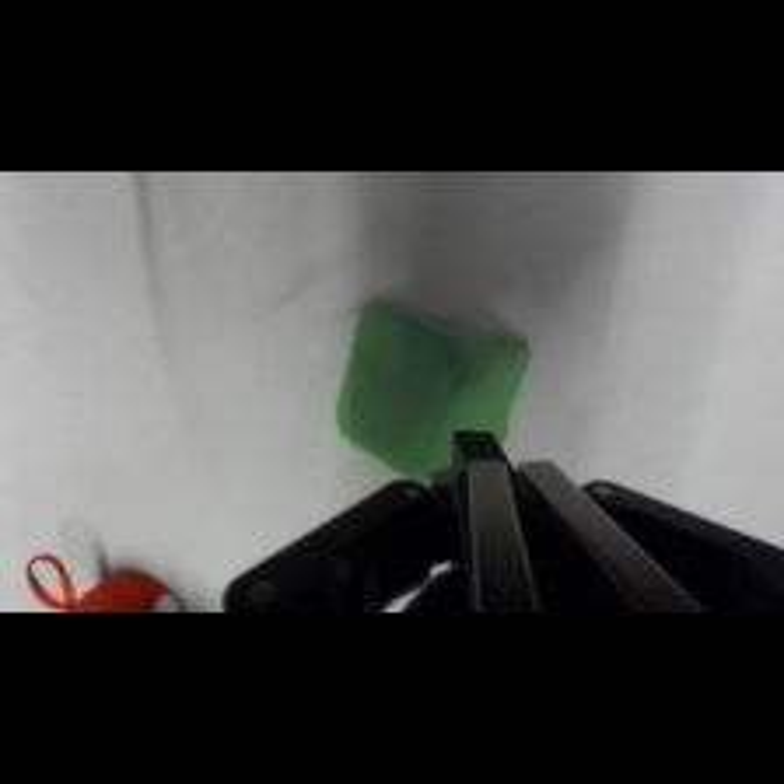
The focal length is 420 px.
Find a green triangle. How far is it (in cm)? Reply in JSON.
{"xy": [428, 390], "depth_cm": 20.8}
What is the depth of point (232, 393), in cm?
24.4
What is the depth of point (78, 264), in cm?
22.4
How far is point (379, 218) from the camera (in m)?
0.222
